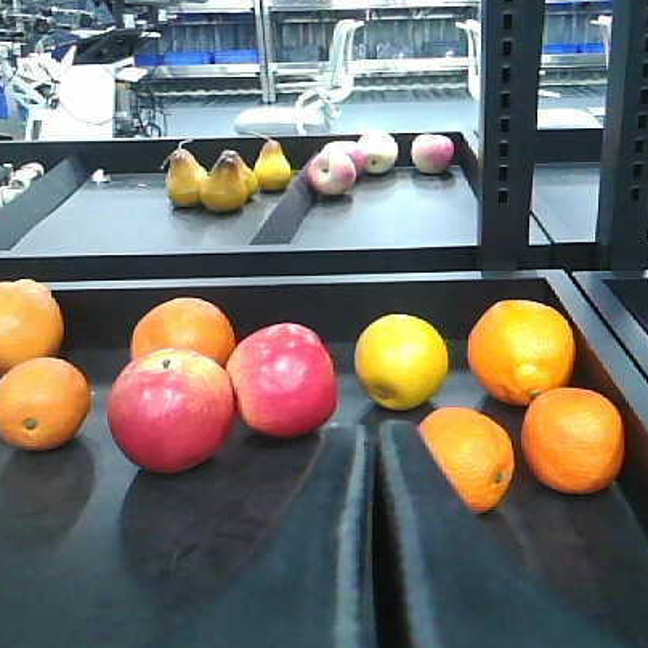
Question: Suppose the pear and the apple were shifted, keeping their distances from the camera, so it looked straight through both. Which would be at the back, the pear or the apple?
Answer: the pear

Question: Pulled directly away from the camera, would the apple lead the way ahead of the pear?
Answer: no

Question: Compared with the apple, does the pear have more room between it and the photo's bottom edge?
Answer: yes

Question: If this photo were turned upside down, which would then appear higher in it: the apple or the pear?
Answer: the apple

Question: Of the left or right border of the picture, which does the apple sit away from?
Answer: right

Question: If you cut the picture in two and binned the half with the apple, which half, left or right, did you bin?
Answer: left

